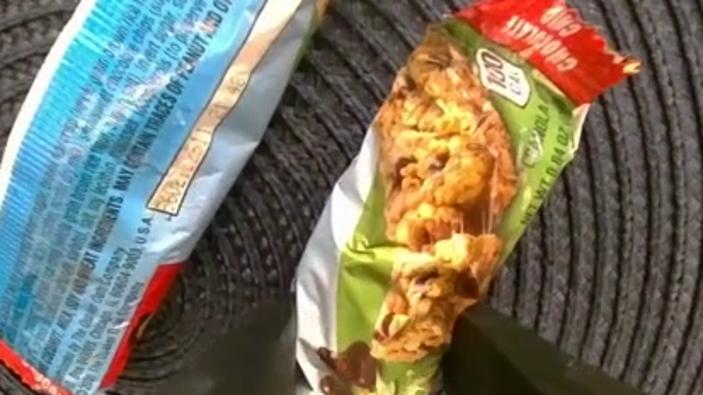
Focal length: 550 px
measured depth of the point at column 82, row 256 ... 9.2 centimeters
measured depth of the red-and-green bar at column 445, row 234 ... 8.9 centimeters
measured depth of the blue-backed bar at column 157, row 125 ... 8.6 centimeters
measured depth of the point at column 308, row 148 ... 10.9 centimeters
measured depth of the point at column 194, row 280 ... 11.8 centimeters
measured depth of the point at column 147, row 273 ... 9.5 centimeters
